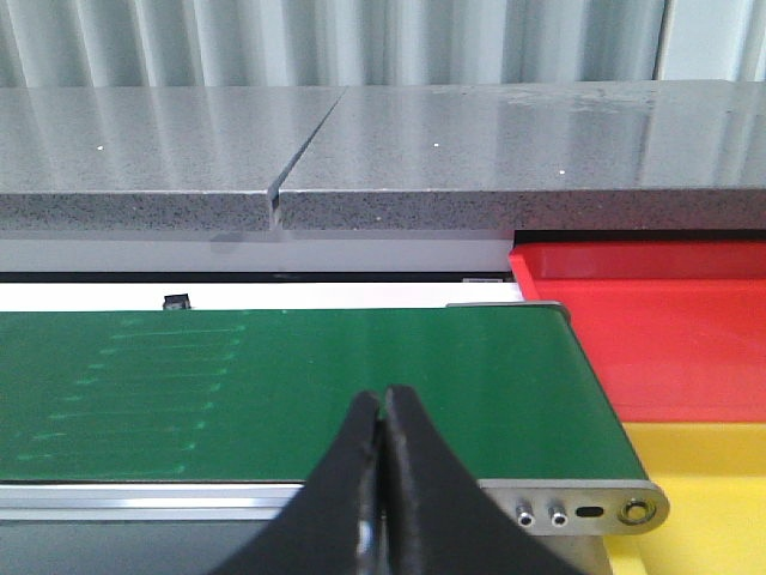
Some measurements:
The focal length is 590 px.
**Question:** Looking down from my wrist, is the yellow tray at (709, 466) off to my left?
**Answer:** Nope.

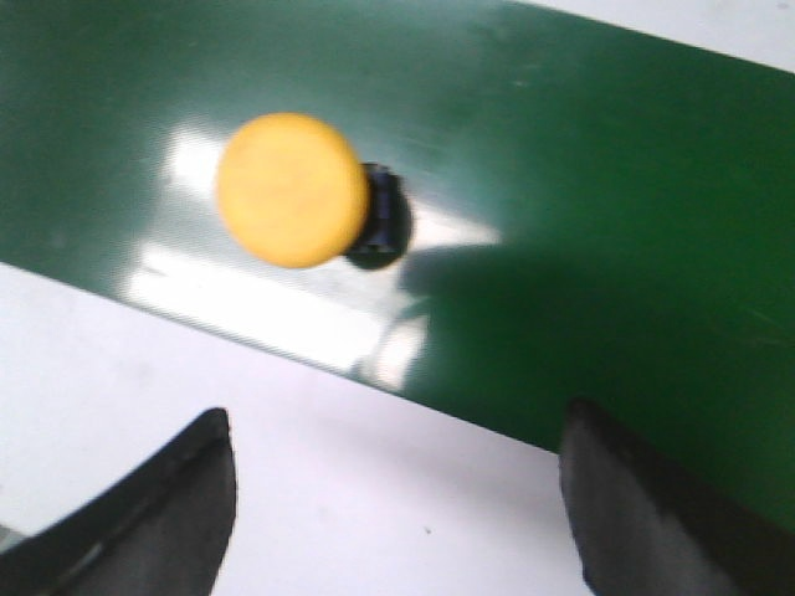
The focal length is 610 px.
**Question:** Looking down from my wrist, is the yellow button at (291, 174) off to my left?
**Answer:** Yep.

